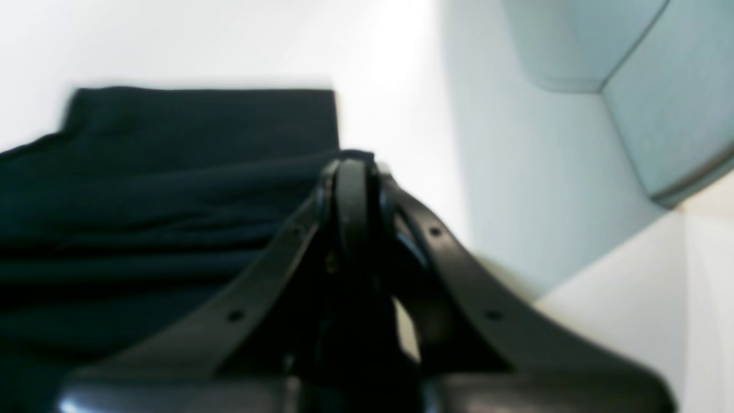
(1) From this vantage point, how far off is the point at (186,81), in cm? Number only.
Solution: 24.7
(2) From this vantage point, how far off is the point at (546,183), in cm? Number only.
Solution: 21.9
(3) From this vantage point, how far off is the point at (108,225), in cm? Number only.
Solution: 16.9
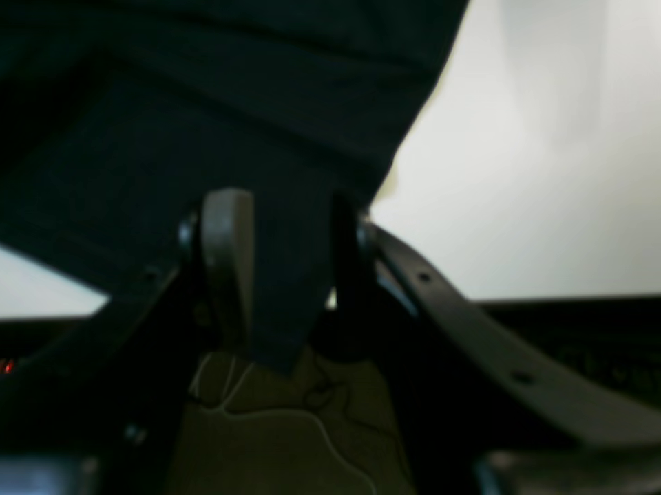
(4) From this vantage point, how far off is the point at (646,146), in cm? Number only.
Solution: 27.4
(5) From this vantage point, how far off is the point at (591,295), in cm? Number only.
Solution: 23.6
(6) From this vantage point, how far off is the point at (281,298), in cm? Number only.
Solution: 18.4
